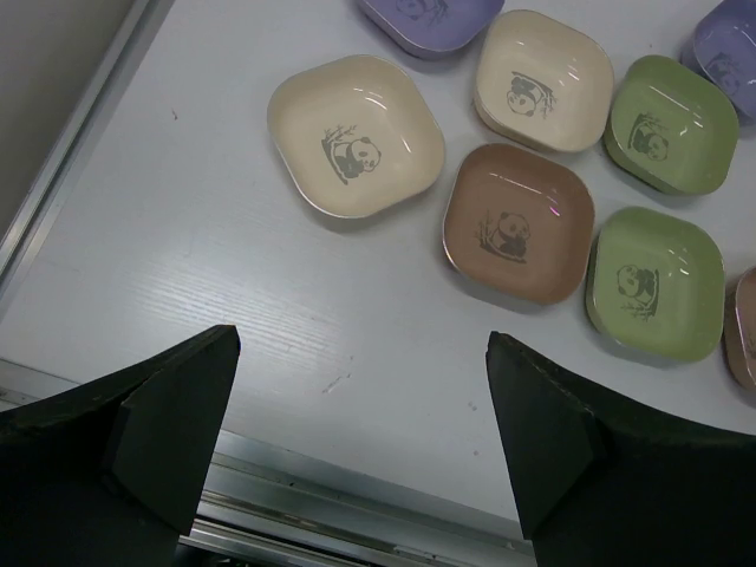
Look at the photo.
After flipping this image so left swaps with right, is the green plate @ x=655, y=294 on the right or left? left
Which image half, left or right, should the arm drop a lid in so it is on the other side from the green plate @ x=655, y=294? left
